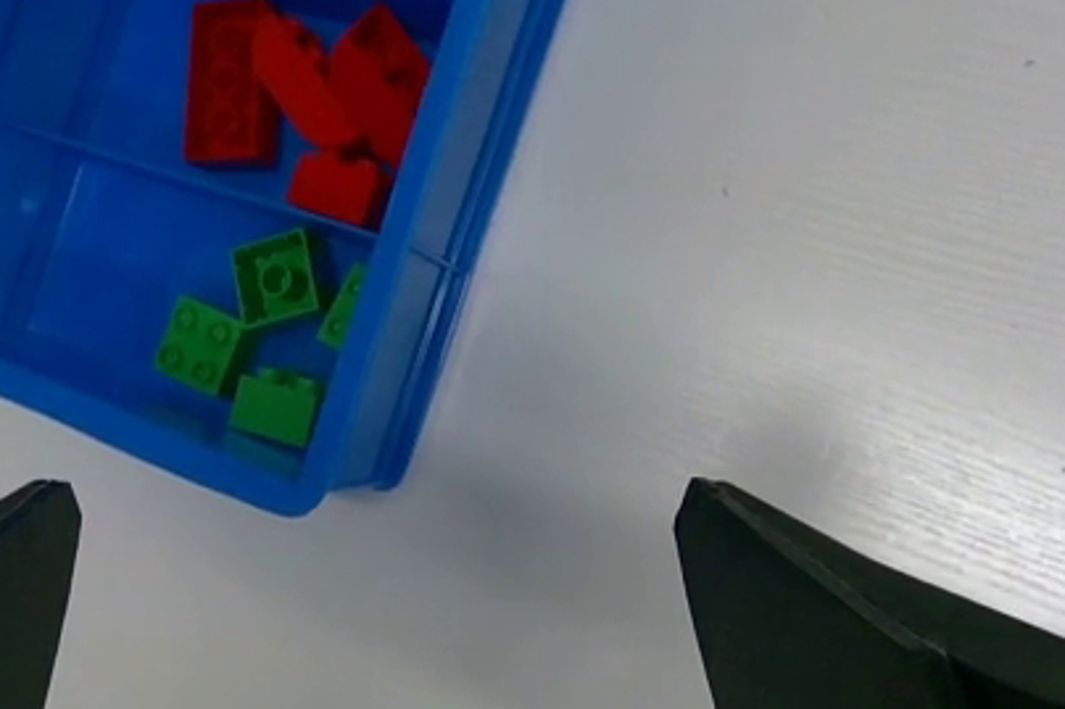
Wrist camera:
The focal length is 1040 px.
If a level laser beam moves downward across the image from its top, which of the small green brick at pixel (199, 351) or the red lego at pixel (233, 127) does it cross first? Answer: The red lego.
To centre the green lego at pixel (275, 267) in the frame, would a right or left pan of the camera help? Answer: Left.
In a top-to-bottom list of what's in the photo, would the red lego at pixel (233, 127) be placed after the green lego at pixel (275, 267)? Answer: No.
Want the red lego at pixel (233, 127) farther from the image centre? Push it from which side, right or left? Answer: Right.
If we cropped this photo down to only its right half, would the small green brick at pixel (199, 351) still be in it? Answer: No.
